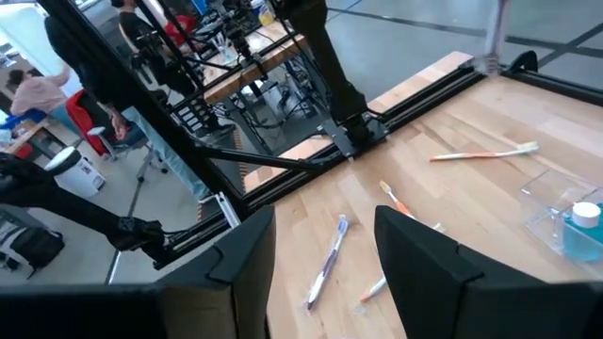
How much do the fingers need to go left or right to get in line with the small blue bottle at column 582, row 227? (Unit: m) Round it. 0.32m right.
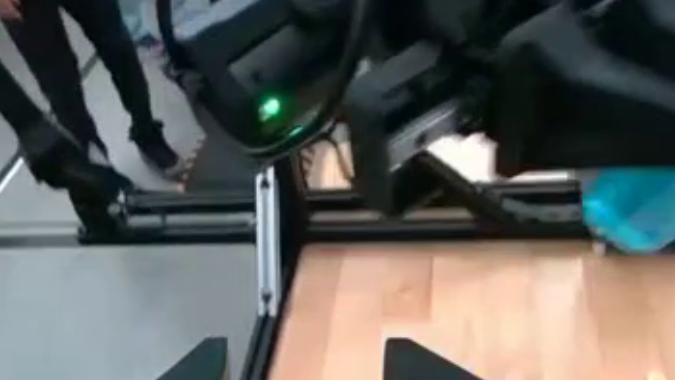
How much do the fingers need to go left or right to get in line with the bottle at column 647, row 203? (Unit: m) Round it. 0.13m right.
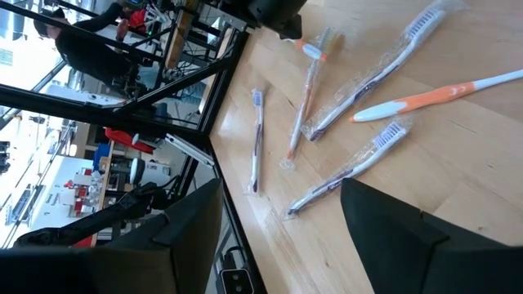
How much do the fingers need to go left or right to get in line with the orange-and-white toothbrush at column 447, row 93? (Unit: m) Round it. 0.14m right.
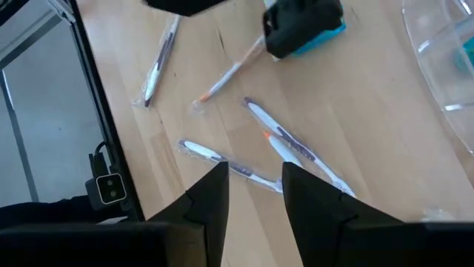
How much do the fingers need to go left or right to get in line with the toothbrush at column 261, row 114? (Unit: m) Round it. 0.02m right.
